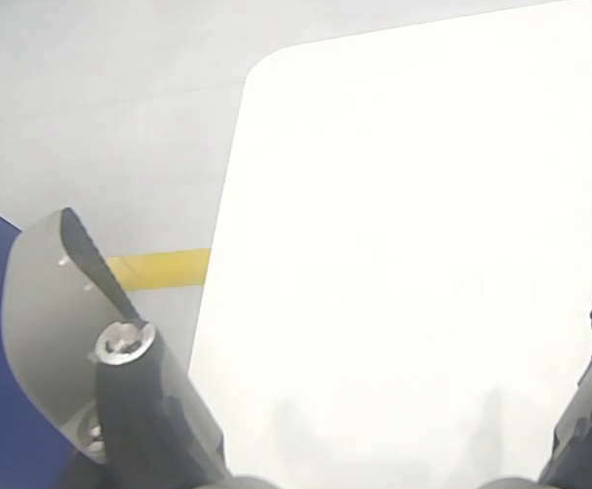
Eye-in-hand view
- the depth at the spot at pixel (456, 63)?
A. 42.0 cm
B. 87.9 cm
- A
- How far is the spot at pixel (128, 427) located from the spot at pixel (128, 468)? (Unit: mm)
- 6 mm
